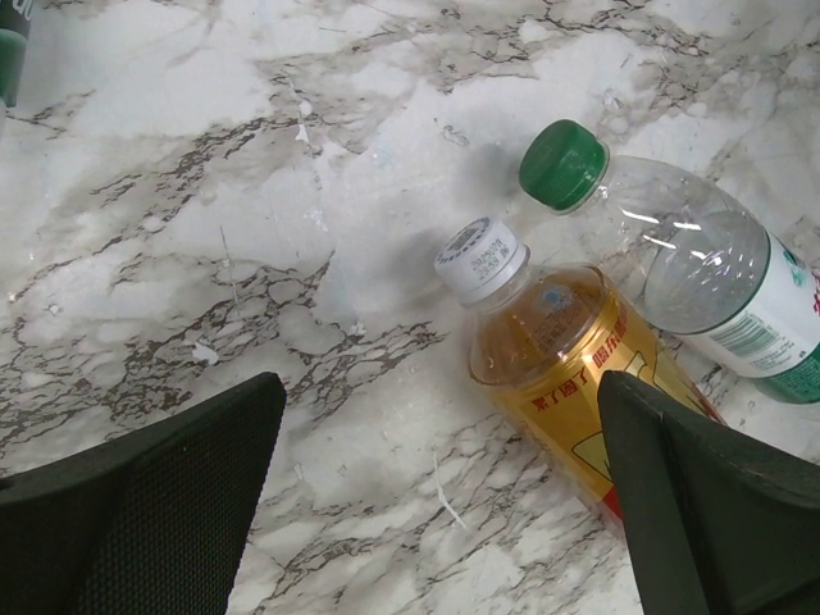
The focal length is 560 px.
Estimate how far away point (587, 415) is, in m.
0.20
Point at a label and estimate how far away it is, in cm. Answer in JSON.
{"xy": [791, 342], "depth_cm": 24.4}
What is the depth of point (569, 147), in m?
0.20
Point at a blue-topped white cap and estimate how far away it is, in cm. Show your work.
Position in the image: (482, 256)
Opposite edges: (450, 287), (510, 231)
Size in pixels = √((510 − 450)² + (287 − 231)²) = 82 px
Actual size ≈ 2.9 cm
Depth = focal length × actual size ÷ size in pixels = 560 × 2.9 ÷ 82 = 19.8 cm
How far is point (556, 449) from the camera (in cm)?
20.9
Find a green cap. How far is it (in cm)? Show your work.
Position in the image: (564, 160)
Opposite edges: (537, 200), (588, 131)
Size in pixels = √((588 − 537)² + (200 − 131)²) = 86 px
Actual size ≈ 3.2 cm
Depth = focal length × actual size ÷ size in pixels = 560 × 3.2 ÷ 86 = 20.8 cm
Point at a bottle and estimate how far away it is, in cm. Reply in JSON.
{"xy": [707, 274], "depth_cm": 24.1}
